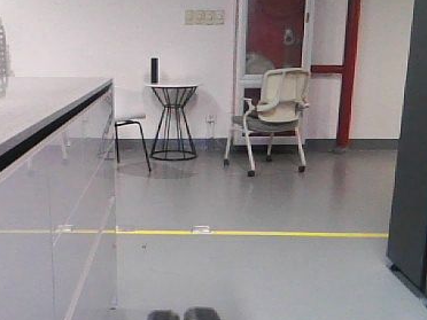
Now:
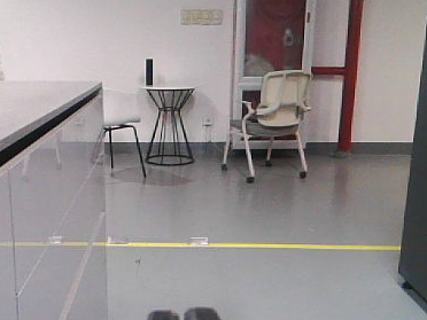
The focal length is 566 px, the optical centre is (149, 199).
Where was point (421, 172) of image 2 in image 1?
[407, 162]
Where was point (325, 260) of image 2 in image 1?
[319, 246]
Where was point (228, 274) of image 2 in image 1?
[229, 258]
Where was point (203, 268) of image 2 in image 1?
[205, 253]
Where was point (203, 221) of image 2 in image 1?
[206, 212]
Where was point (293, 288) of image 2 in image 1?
[288, 270]
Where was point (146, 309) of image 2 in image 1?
[152, 288]
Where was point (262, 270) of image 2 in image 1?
[260, 254]
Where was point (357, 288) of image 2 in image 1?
[348, 270]
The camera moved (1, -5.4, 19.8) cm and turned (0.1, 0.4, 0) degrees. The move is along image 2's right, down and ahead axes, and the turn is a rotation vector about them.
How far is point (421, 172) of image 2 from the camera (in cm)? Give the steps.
Match in image 1: (407, 162)
Lens distortion: small
Corrected for the turn = (407, 162) rotated by (-0.1, -0.4, 0) degrees = (402, 163)
Parallax in x = 402 - 421 = -19 px
Pixels from centre = 402 - 149 = 253 px
Depth = (focal length * move right - pixels from centre * move ahead) / parallax = (566 * 1 - 253 * 19.8) / (-19) = (566 - 5009.4) / (-19) = -4443.4 / (-19) = 233.9 cm
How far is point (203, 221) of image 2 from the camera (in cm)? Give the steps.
Match in image 1: (206, 212)
Lens distortion: small
Corrected for the turn = (206, 212) rotated by (-0.1, -0.4, 0) degrees = (202, 213)
Parallax in y = 213 - 221 = -8 px, too small to triangulate
Estimated depth ≈ 358.2 cm
